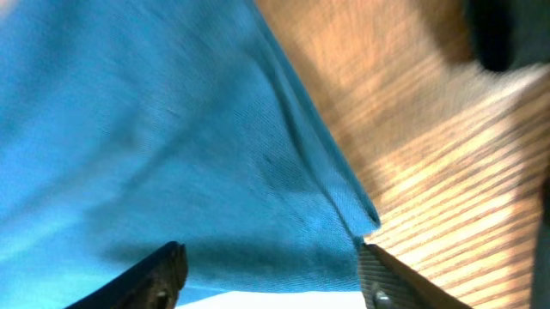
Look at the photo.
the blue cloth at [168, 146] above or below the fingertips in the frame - Above.
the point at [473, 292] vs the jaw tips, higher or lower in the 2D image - Lower.
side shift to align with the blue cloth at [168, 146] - Left by 5.3 cm.
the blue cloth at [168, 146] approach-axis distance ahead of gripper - 5.9 cm.
